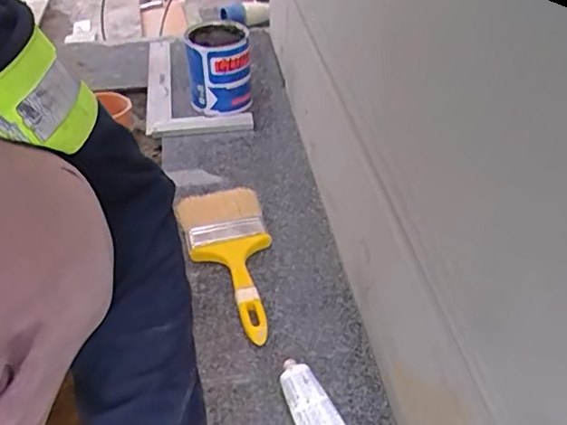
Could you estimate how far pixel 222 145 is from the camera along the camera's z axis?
0.858 m

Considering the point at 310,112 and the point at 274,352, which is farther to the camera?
the point at 310,112

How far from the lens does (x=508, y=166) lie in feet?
1.121

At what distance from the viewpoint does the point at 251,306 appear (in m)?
0.597

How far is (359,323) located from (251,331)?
113 mm

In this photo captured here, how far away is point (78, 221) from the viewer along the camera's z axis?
0.263 metres

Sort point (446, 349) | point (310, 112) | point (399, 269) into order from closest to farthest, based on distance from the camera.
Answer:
point (446, 349), point (399, 269), point (310, 112)

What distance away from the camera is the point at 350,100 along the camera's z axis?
1.839ft

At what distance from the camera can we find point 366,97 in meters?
0.497

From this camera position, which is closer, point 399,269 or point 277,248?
point 399,269

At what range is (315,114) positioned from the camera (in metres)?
0.746

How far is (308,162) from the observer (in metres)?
0.810

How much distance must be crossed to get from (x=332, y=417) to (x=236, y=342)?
0.431ft

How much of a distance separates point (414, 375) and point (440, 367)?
2.27 inches

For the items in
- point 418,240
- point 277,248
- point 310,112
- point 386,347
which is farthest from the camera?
point 310,112

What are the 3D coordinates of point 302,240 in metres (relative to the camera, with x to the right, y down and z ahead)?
(0.024, 0.035, 0.688)

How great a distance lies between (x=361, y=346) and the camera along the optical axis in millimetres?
575

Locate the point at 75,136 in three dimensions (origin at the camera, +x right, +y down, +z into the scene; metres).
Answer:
(-0.103, -0.038, 0.282)

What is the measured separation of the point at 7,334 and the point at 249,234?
0.455 metres

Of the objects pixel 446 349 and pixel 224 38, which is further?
pixel 224 38

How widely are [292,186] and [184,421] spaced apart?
48.1 centimetres

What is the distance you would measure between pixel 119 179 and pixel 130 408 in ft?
0.411

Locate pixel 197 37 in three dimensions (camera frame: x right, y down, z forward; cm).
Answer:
(-14.1, -28.8, 93.3)
